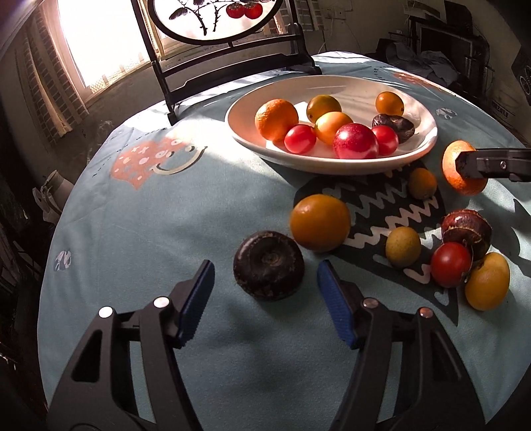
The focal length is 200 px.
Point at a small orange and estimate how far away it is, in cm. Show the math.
Location: (319, 220)
Endpoints: (313, 250), (327, 195)
Apparent size = √((327 − 313)² + (250 − 195)²) = 57 px
Actual size ≈ 3.5 cm
Distance = focal length × actual size / apparent size = 200 × 3.5 / 57 = 12.3 cm
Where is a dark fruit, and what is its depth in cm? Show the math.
Location: (268, 267)
Endpoints: (233, 262), (304, 269)
Apparent size = √((304 − 233)² + (269 − 262)²) = 71 px
Actual size ≈ 4.2 cm
Distance = focal length × actual size / apparent size = 200 × 4.2 / 71 = 11.8 cm
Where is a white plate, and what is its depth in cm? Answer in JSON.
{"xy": [356, 94], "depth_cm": 26.9}
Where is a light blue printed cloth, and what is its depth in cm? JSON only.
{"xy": [135, 231], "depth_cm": 17.3}
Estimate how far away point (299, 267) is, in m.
0.116
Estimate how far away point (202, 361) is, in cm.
9.6
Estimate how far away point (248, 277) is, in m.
0.111
